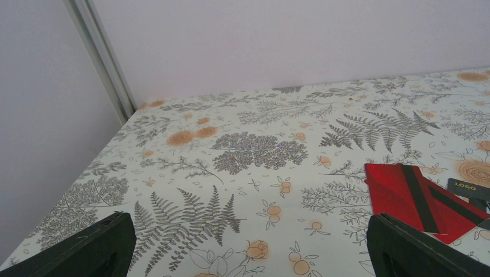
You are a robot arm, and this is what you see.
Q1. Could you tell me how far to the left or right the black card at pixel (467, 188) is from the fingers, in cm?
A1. 20.8 centimetres to the right

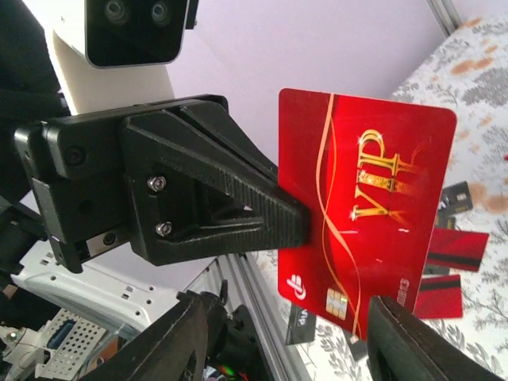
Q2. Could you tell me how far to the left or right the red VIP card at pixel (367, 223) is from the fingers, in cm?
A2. 2.3 centimetres to the right

